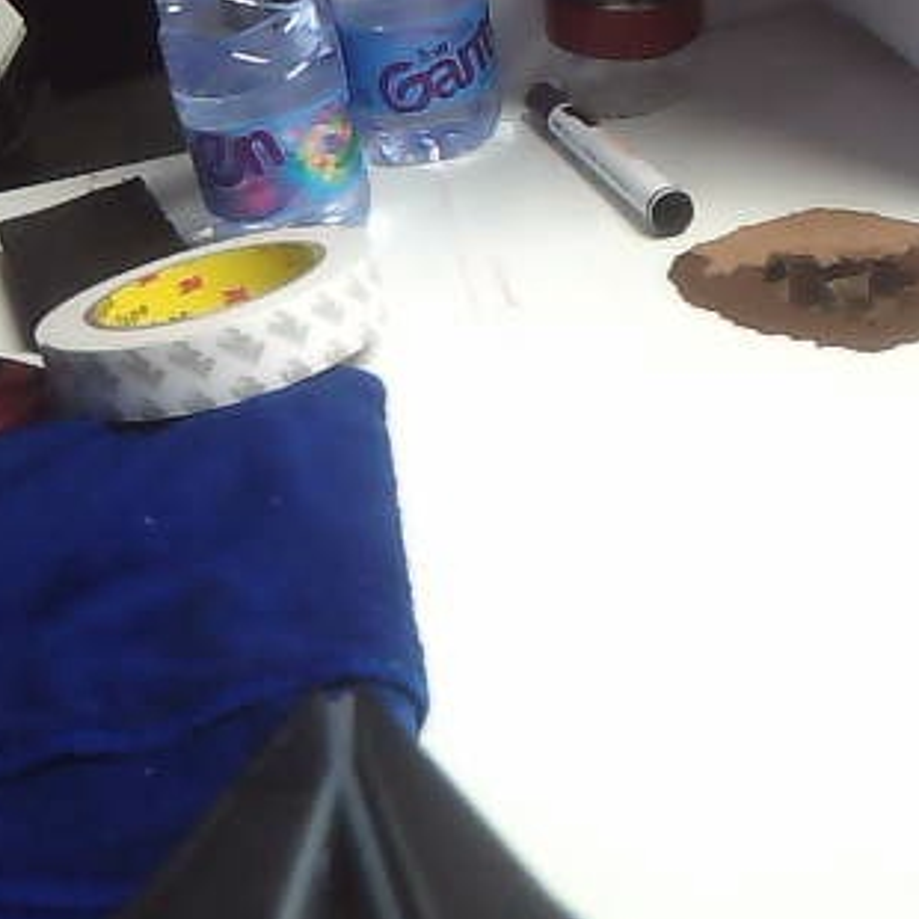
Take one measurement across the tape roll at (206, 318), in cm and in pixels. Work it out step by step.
Real span ~ 10.8 cm
Opposite edges: (55, 379), (379, 271)
Span in pixels = sqrt((379 - 55)**2 + (379 - 271)**2) = 342 px
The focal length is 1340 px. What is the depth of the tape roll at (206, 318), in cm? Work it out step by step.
Depth = focal length * real span / span in pixels = 1340 * 10.8 / 342 = 42.3 cm
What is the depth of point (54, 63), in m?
1.366
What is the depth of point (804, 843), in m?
0.252
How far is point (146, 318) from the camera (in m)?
0.434
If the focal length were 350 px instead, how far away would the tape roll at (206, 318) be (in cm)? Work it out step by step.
Depth = focal length * real span / span in pixels = 350 * 10.8 / 342 = 11.1 cm
